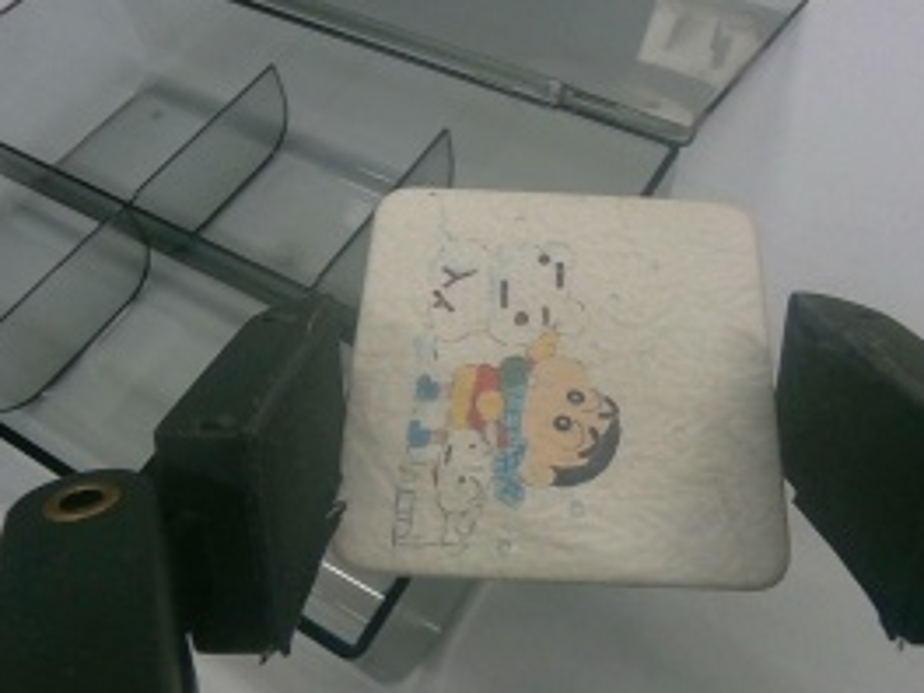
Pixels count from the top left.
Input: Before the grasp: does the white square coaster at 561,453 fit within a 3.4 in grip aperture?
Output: yes
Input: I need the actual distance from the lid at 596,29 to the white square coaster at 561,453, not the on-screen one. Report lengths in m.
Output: 0.207
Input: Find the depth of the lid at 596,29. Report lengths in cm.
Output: 25.3
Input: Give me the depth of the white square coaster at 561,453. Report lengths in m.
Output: 0.087
